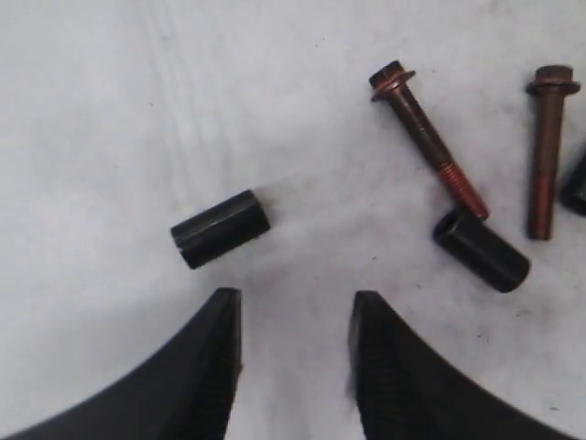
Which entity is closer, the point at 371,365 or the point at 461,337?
the point at 371,365

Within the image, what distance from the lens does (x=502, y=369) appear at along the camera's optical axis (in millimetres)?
181

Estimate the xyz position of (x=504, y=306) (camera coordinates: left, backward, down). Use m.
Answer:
(-0.085, -0.184, 0.043)

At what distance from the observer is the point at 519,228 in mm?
188

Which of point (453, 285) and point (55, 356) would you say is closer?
point (55, 356)

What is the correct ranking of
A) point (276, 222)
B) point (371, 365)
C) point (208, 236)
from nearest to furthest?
1. point (371, 365)
2. point (208, 236)
3. point (276, 222)

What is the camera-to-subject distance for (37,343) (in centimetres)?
16.0

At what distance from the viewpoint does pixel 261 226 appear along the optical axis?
158 mm

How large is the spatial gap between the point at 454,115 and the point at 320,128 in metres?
0.058

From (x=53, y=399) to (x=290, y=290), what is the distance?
0.297 feet

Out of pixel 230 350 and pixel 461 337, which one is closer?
pixel 230 350

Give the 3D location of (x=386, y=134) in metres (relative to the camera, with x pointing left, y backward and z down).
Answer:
(-0.038, -0.185, -0.027)

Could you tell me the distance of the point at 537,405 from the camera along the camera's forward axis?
0.594ft

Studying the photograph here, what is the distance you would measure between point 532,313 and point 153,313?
149 mm

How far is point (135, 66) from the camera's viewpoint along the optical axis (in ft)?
0.567

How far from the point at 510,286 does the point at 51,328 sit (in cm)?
16.7

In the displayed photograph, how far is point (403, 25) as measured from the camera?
19.0cm

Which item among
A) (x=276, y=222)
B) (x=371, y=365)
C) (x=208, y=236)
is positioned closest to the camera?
(x=371, y=365)

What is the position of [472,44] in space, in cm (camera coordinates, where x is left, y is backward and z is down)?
(-7.6, -19.4, -6.6)

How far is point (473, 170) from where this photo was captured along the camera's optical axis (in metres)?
0.189

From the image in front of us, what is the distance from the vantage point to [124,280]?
16.5 centimetres

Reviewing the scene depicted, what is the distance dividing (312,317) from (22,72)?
5.53 inches
